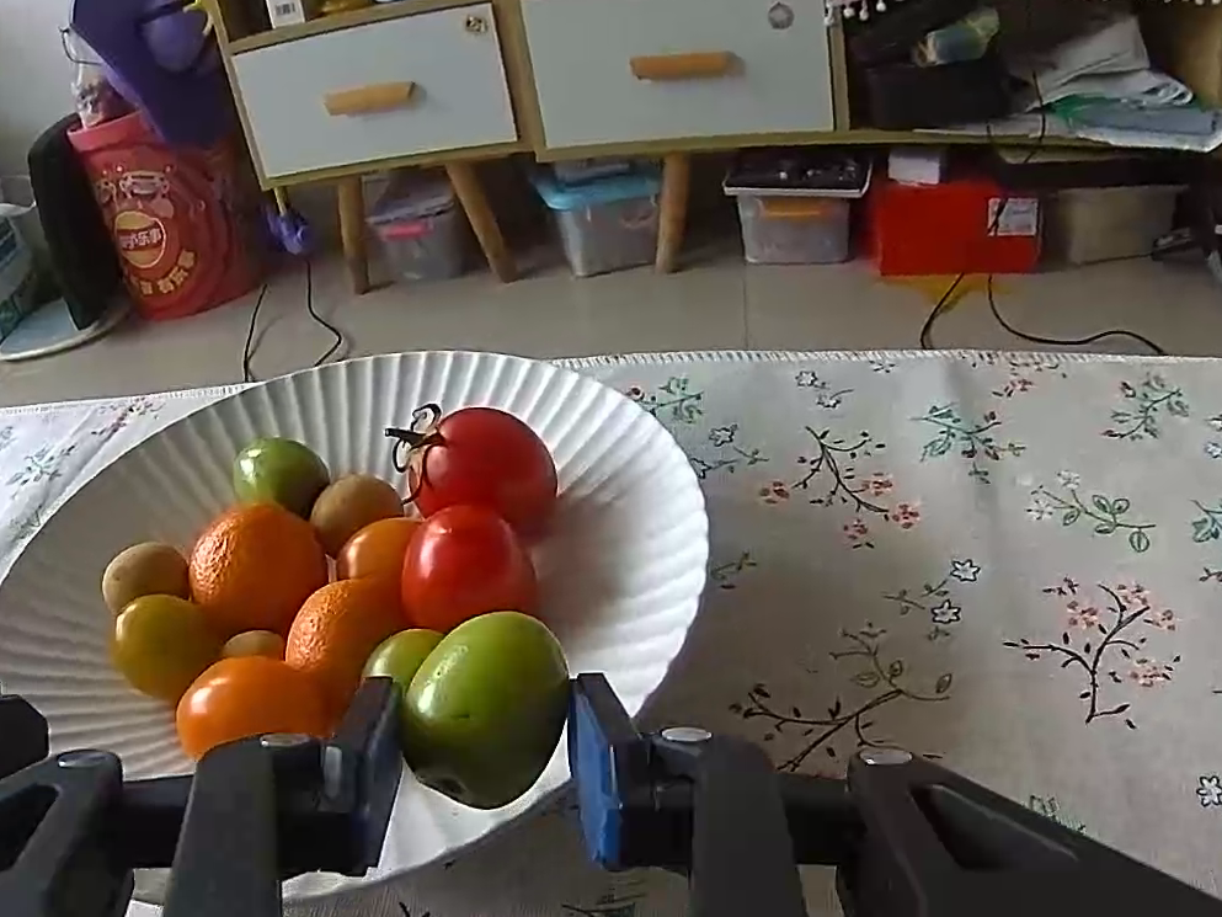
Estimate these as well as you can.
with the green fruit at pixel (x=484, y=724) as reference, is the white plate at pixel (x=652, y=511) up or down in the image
up

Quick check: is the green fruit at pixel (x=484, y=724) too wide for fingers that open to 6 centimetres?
no

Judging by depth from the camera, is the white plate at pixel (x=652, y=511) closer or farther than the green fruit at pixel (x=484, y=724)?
farther

